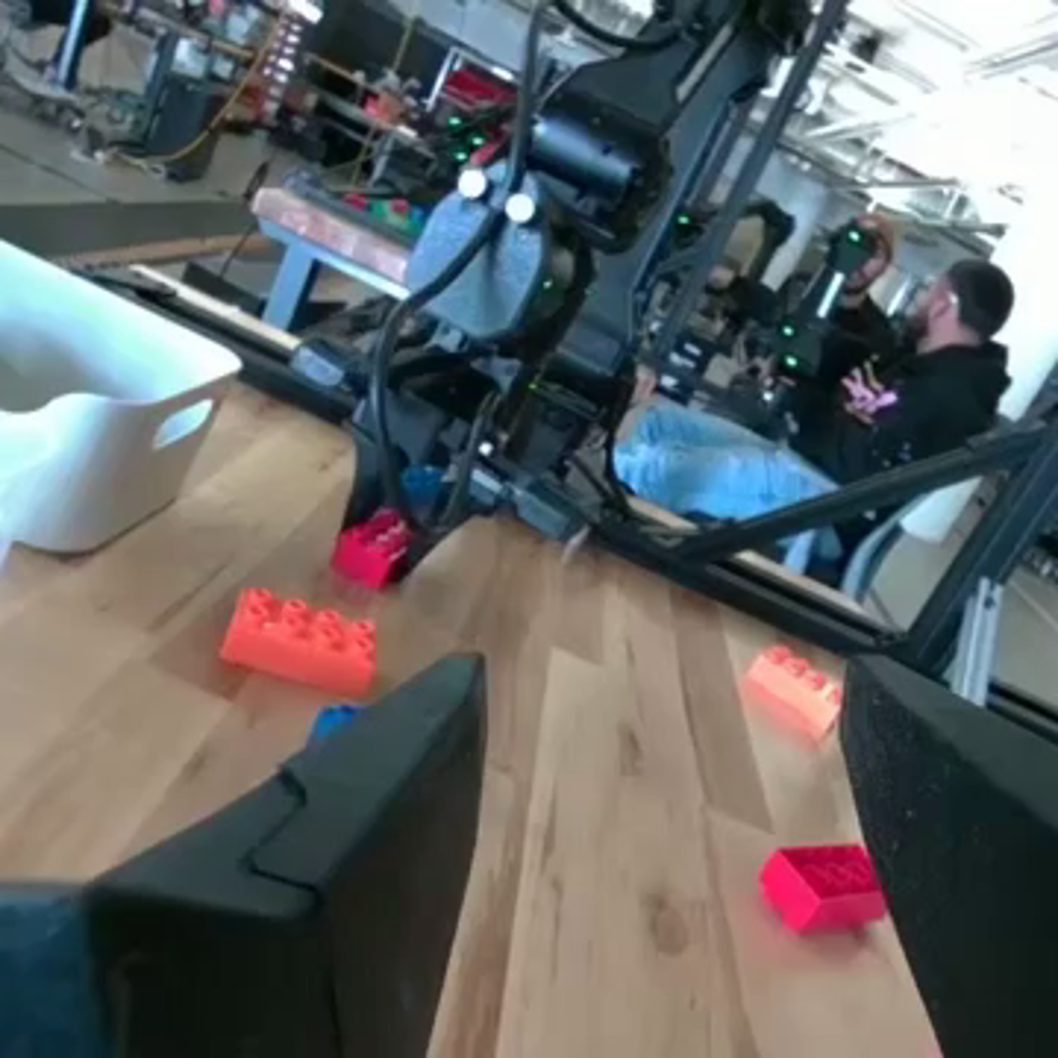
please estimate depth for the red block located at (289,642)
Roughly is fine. 41 centimetres
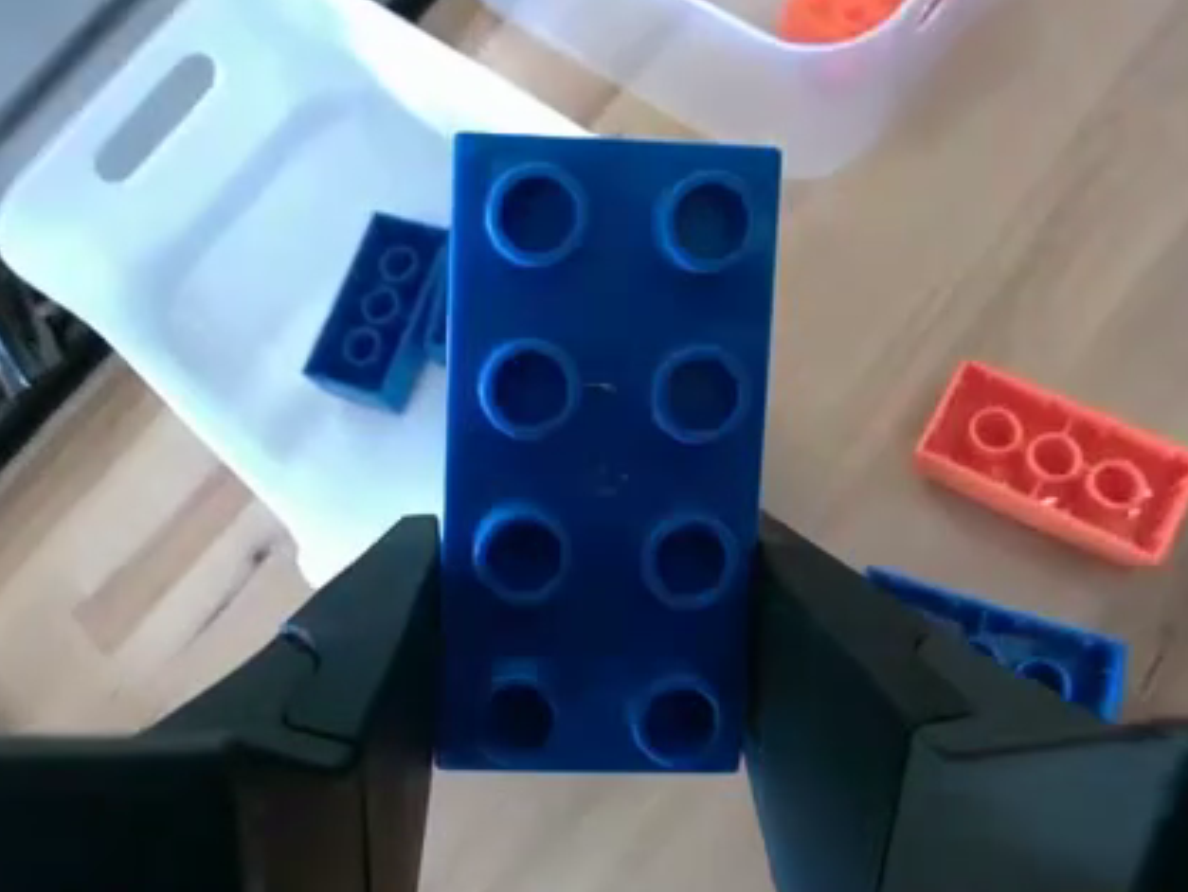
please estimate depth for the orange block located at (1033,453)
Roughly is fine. 26 centimetres
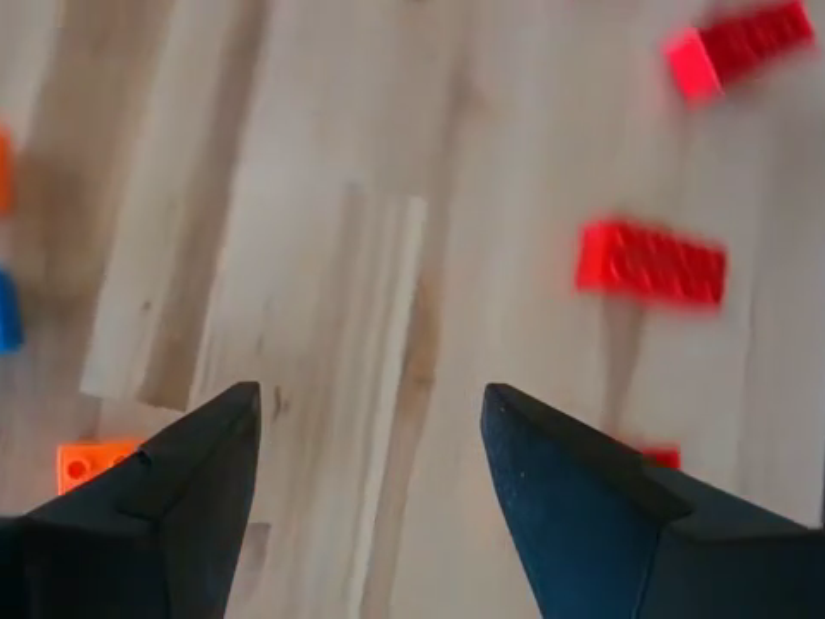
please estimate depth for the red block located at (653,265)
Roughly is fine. 25 centimetres
